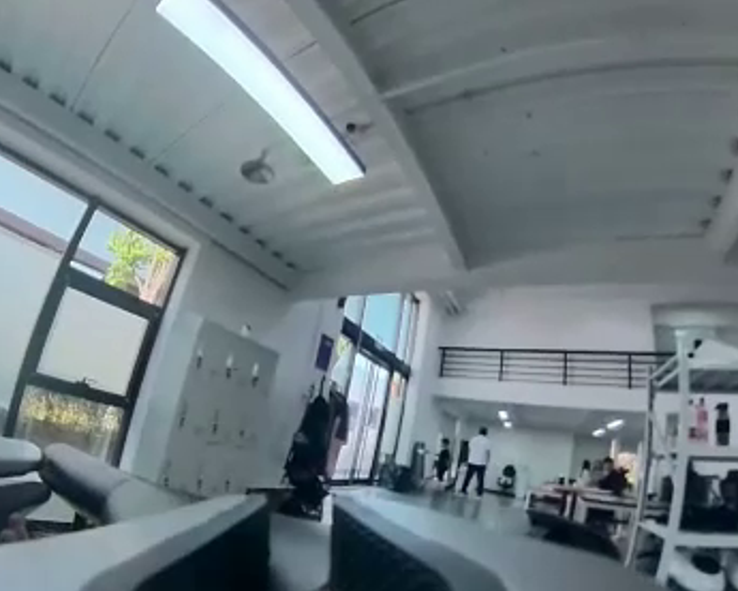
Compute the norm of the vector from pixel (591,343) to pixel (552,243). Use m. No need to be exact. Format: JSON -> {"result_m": 2.4}
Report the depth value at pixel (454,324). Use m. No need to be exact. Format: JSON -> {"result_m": 5.0}
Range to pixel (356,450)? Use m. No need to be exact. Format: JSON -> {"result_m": 4.6}
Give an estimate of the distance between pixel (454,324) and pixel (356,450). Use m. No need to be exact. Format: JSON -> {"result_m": 2.4}
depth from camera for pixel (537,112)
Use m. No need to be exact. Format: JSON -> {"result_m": 1.5}
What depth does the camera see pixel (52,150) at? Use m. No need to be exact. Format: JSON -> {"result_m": 1.5}
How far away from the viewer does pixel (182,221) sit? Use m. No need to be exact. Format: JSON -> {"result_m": 2.4}
